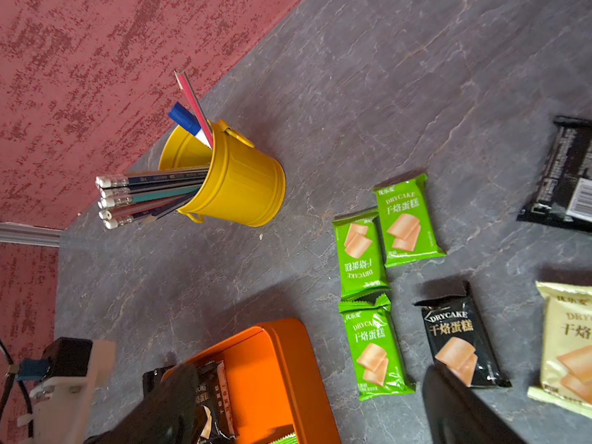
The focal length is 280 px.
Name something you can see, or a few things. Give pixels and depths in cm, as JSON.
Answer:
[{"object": "yellow pen bucket", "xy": [240, 181], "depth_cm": 30.0}]

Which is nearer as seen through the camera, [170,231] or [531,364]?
[531,364]

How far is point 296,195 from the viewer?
35.0 centimetres

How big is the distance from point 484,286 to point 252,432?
288 mm

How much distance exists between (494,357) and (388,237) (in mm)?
117

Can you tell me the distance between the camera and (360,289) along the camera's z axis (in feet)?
0.90

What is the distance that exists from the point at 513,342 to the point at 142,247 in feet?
1.82

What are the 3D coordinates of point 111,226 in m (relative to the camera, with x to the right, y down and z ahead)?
(-0.150, 0.003, 0.234)

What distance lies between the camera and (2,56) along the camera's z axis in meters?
0.40

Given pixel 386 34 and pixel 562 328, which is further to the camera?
pixel 386 34

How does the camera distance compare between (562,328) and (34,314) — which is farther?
(34,314)

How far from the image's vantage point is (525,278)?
8.33 inches

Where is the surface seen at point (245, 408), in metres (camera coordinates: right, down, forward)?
(-0.060, 0.207, 0.336)

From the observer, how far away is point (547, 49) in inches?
8.95

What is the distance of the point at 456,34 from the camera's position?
27.2cm

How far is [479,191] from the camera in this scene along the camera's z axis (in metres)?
0.24

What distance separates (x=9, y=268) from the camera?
0.71m

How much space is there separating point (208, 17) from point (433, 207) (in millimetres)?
405
